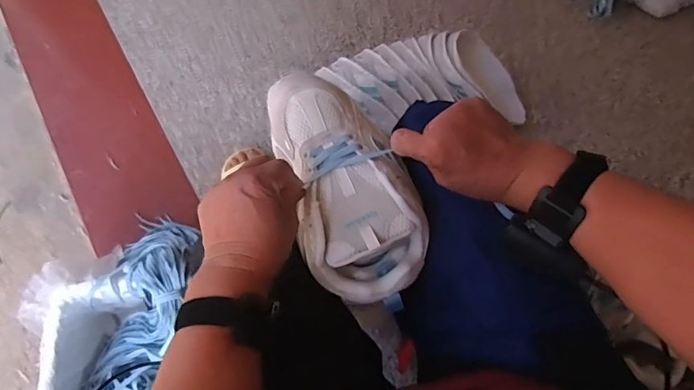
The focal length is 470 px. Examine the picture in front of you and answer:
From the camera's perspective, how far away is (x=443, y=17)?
109.5cm

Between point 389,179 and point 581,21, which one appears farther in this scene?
point 581,21

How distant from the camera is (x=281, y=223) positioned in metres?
0.375

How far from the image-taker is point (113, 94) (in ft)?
3.308

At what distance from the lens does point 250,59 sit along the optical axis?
104.5 cm

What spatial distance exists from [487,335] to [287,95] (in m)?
0.290

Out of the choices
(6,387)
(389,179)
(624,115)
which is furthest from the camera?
(624,115)

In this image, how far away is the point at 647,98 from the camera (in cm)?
97.2

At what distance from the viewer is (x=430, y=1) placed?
43.50 inches

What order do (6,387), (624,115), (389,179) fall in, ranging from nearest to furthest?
1. (389,179)
2. (6,387)
3. (624,115)

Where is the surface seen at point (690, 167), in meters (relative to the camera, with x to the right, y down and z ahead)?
(0.675, -0.054, 0.922)

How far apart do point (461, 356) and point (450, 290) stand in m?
0.061

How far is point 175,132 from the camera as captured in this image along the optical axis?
973mm

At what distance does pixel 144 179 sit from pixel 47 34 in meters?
0.454

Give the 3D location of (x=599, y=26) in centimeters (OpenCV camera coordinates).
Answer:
(56.5, -37.6, 104.8)

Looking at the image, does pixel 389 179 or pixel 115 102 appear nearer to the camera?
pixel 389 179

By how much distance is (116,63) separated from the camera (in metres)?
1.042

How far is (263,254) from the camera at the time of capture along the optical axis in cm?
35.5

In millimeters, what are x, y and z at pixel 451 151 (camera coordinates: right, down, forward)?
(81, -34, 366)

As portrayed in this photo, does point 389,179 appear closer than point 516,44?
Yes

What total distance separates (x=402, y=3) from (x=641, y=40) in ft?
1.773

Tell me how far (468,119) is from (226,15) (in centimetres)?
87.3

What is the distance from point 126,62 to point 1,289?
52.5 cm
